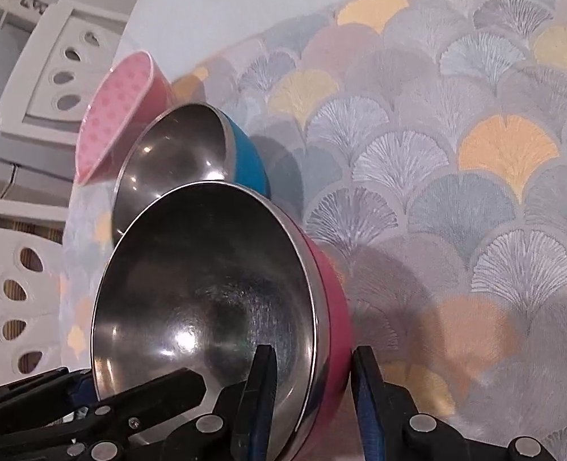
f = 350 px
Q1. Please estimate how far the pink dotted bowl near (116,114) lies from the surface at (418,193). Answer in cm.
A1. Looks like 31.3 cm.

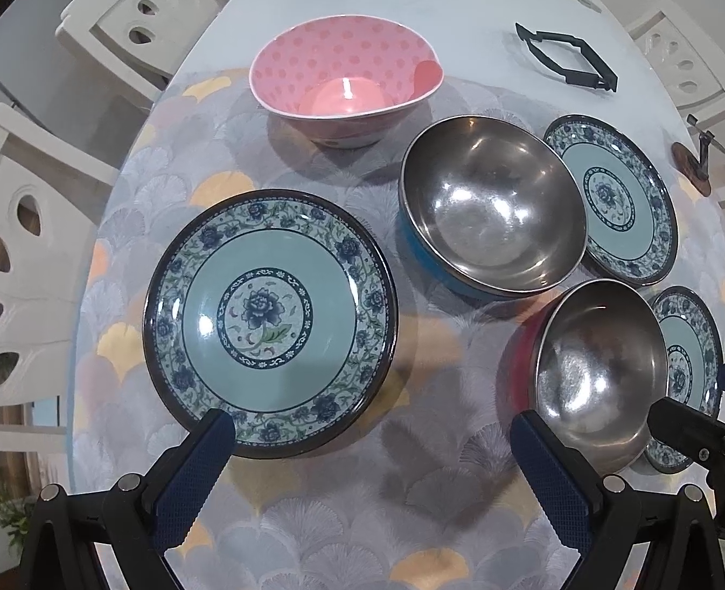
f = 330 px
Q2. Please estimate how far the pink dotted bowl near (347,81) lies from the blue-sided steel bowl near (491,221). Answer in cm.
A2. Looks like 17.7 cm.

